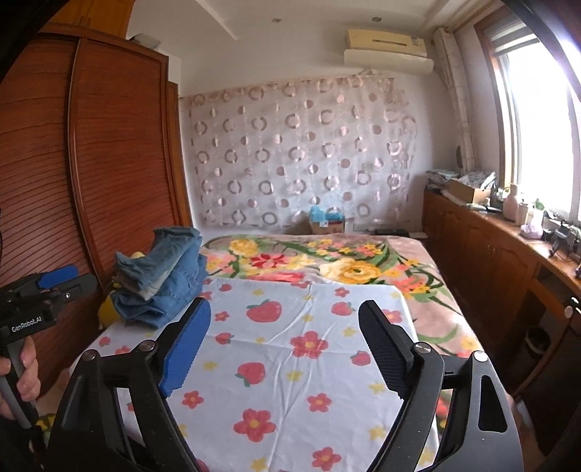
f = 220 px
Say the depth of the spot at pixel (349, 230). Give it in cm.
216.8 cm.
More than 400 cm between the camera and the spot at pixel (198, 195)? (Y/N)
N.
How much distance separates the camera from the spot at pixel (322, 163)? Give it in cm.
201.1 cm.
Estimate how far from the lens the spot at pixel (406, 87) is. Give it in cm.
154.6 cm.
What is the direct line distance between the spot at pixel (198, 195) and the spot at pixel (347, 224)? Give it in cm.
161.7 cm.
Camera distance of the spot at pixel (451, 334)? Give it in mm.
595 mm.
